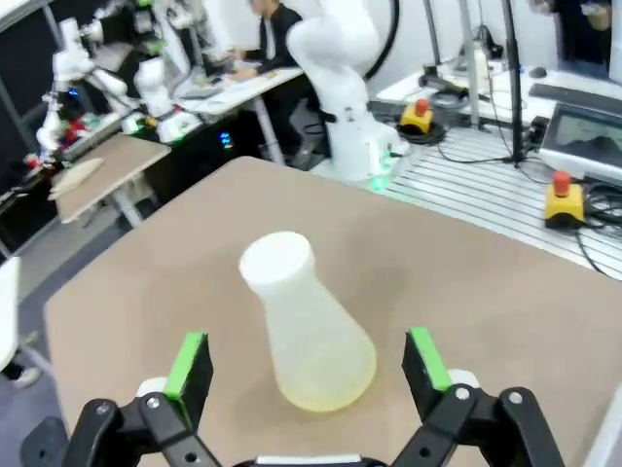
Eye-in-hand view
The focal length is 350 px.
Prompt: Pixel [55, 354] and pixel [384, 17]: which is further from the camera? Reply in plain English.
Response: It would be pixel [384, 17].

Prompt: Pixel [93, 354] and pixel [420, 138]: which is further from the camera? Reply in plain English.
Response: It would be pixel [420, 138].

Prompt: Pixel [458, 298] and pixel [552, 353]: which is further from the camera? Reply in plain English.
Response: It would be pixel [458, 298].

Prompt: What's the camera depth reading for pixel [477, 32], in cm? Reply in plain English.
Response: Its depth is about 204.7cm.

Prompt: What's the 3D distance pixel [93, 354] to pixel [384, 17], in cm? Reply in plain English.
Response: Close to 305.6cm.

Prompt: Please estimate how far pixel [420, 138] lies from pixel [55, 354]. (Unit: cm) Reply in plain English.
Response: Estimated: 99.4cm.

